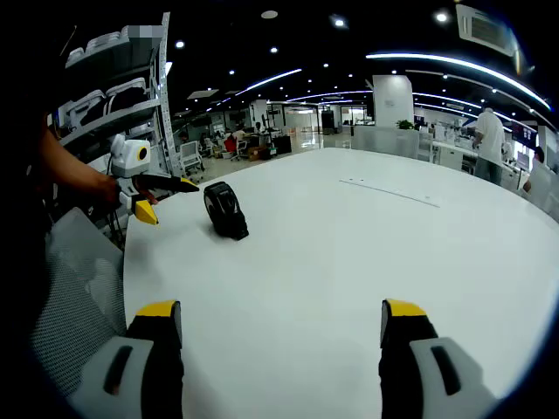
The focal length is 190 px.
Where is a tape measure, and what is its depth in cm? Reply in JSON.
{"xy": [225, 214], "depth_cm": 29.9}
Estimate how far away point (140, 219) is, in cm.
21.2
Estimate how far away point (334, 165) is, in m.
0.68
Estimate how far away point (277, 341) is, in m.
0.14
